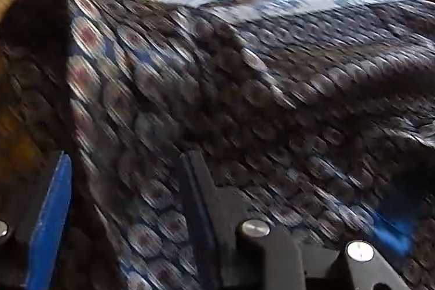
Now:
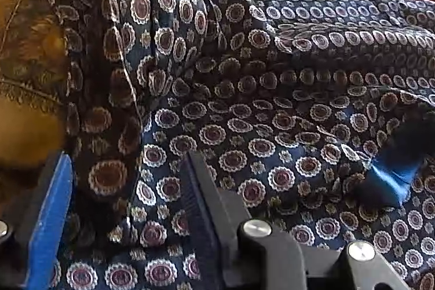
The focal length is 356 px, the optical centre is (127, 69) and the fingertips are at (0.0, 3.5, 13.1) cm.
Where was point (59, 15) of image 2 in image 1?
[27, 111]
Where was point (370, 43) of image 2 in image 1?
[371, 74]
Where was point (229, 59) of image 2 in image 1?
[224, 120]
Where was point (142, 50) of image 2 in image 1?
[126, 151]
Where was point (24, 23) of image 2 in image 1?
out of view
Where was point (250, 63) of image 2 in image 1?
[246, 119]
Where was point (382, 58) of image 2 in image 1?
[384, 87]
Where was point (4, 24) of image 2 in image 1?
out of view
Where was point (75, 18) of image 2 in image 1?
[45, 114]
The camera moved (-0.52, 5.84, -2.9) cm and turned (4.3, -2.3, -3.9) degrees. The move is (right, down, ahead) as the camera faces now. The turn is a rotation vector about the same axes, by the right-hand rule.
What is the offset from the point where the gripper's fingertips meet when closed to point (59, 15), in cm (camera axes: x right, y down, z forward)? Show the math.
Match in image 1: (27, 111)
Lens distortion: small
With the camera's turn undone = (27, 111) rotated by (-4.3, 2.3, 3.9) degrees = (38, 131)
Shift in y = 131 - 15 = 116 px
Pixels from centre = 131 - 69 = 62 px
Depth = (focal length * move down - pixels from centre * move ahead) / shift = (356 * 5.84 - 62 * (-2.9)) / 116 = (2079.04 - (-179.8)) / 116 = 2258.84 / 116 = 19.5 cm
Right of the camera = (x - centre x) * depth / focal length = (59 - 127) * 19.5 / 356 = -3.7 cm
Down from the camera = (y - centre y) * depth / focal length = (15 - 69) * 19.5 / 356 = -3.0 cm
Offset = (right, down, depth) - fingertips = (-3.7, -3.0, 19.5) - (0.0, 3.5, 13.1) = (-3.7, -6.5, 6.4) cm
Between the fingers? no
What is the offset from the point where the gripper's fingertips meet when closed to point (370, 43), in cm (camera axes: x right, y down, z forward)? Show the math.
Match in image 1: (371, 74)
Lens distortion: too large to triangulate
Depth by eye: about 25.6 cm
Right of the camera: about 21.1 cm
Down from the camera: about -2.3 cm
Offset = (right, down, depth) - fingertips = (21.1, -2.3, 25.6) - (0.0, 3.5, 13.1) = (21.1, -5.8, 12.5) cm
Between the fingers? no
